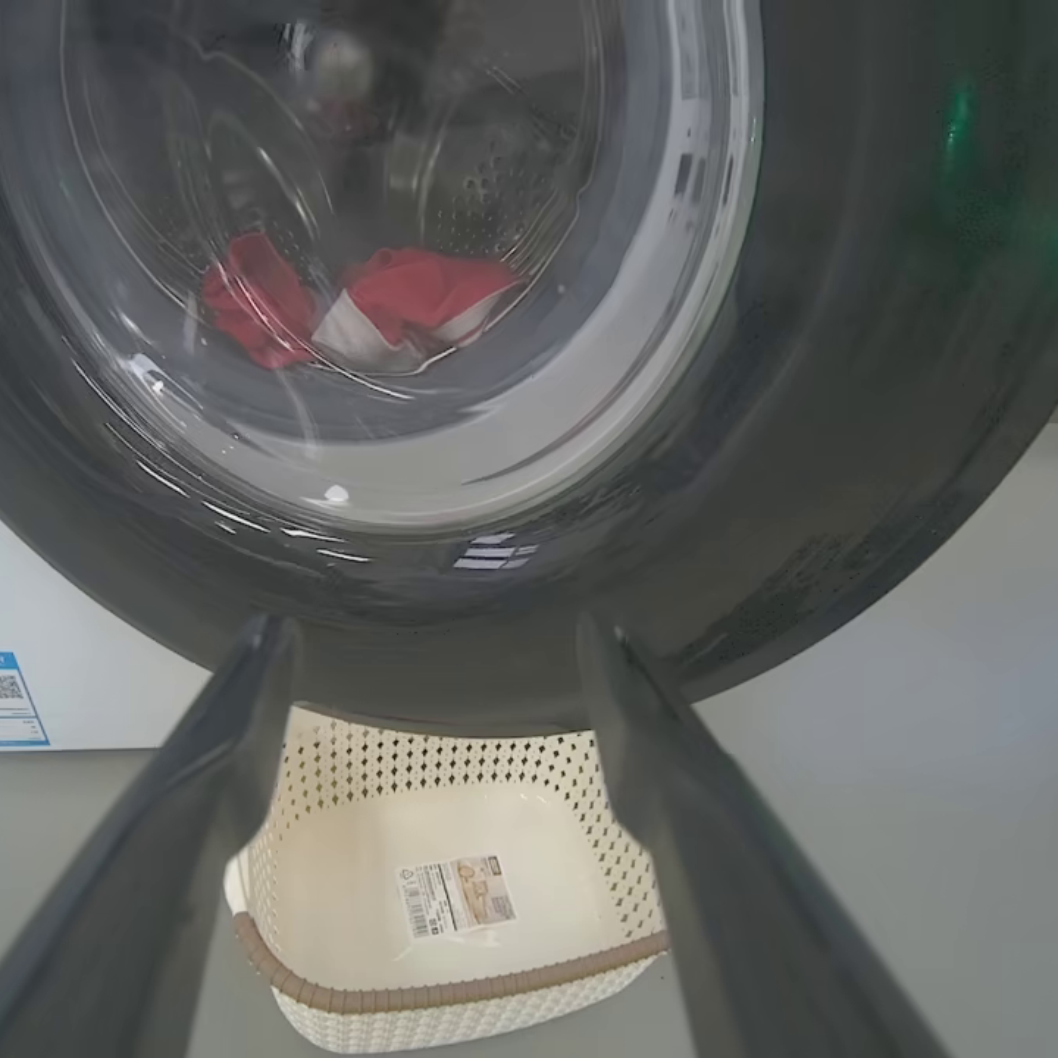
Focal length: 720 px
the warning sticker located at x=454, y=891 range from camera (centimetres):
51
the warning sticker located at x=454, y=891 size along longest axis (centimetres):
7
